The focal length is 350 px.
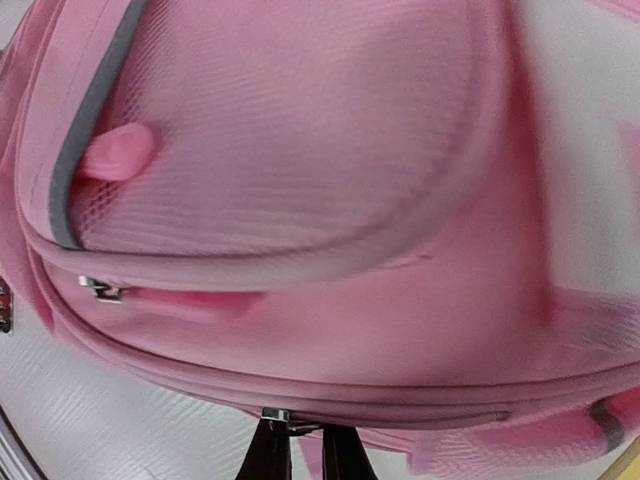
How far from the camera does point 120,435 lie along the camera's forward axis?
192 millimetres

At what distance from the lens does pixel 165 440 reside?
18.7cm

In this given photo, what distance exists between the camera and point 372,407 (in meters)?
0.079

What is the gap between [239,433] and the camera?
0.180 meters

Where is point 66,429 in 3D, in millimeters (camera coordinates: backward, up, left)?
(-199, -152, 198)

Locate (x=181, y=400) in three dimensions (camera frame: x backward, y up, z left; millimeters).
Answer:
(-186, -98, 80)

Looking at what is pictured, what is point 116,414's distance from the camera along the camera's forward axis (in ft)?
0.630

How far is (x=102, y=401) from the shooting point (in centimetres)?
19.4

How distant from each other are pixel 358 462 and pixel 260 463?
0.024 meters

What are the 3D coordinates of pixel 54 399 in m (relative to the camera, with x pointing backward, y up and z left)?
(-0.201, -0.126, 0.206)

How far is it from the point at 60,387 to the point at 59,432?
4.8 centimetres

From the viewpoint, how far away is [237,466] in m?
0.180

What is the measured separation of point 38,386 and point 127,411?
0.331ft

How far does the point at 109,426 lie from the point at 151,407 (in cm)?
4.9

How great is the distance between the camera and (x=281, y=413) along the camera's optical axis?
0.084 m

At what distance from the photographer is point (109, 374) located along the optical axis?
0.633 ft
